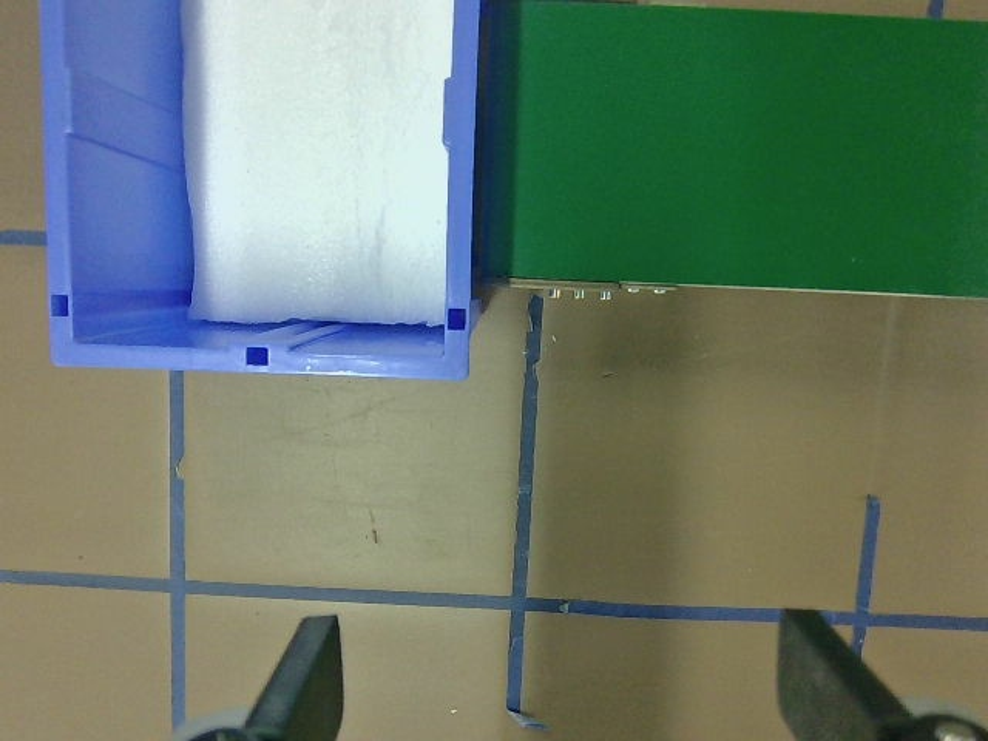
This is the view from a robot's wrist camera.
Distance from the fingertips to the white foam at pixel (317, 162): 13.8 inches.
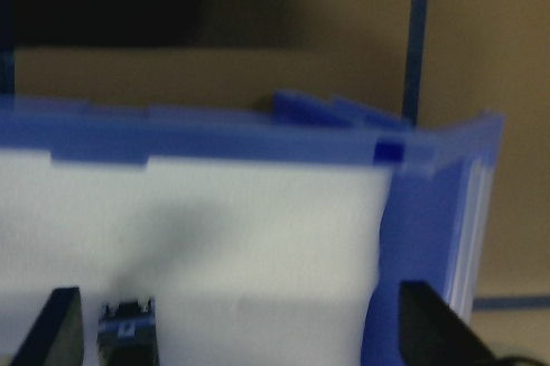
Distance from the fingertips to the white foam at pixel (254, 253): 5.2 inches.
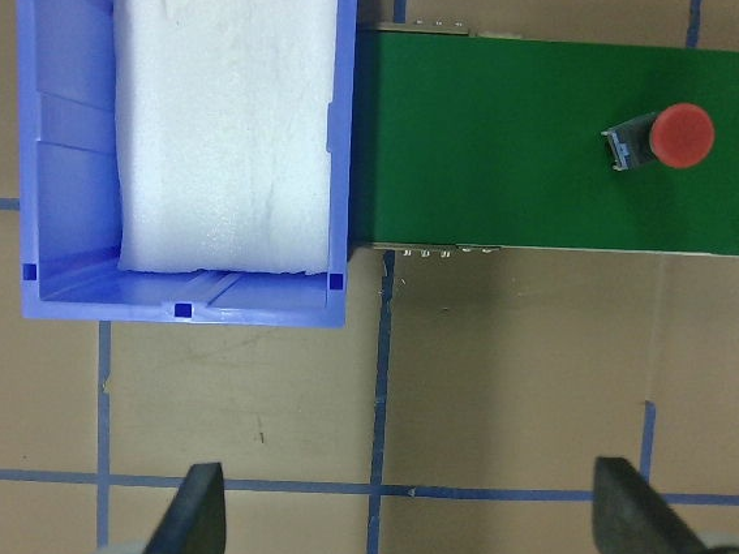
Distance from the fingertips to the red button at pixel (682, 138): 12.9 inches.
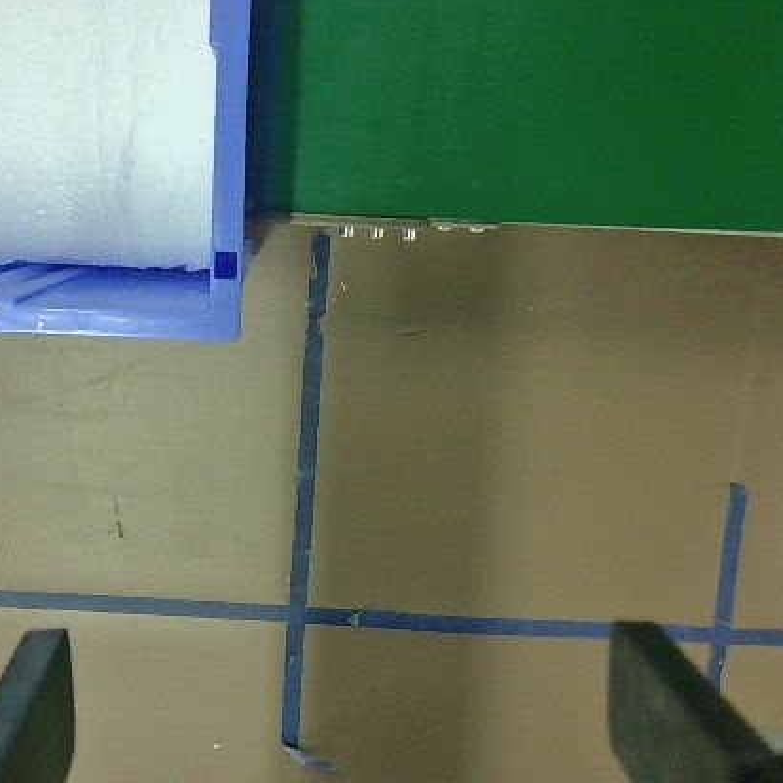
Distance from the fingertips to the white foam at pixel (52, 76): 13.4 inches.
